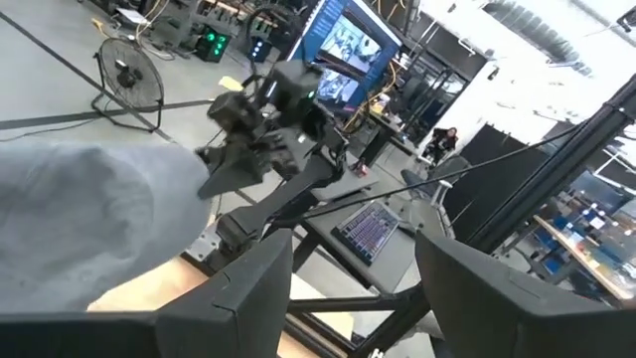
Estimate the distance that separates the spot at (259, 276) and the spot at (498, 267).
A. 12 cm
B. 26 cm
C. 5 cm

C

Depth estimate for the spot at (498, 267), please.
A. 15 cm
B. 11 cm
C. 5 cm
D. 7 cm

D

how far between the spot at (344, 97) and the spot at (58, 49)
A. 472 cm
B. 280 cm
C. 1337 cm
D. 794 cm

B

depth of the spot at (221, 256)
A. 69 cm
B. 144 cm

A

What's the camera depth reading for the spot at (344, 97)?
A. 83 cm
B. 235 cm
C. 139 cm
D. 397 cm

C

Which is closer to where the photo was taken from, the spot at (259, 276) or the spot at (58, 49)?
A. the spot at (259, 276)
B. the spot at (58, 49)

A

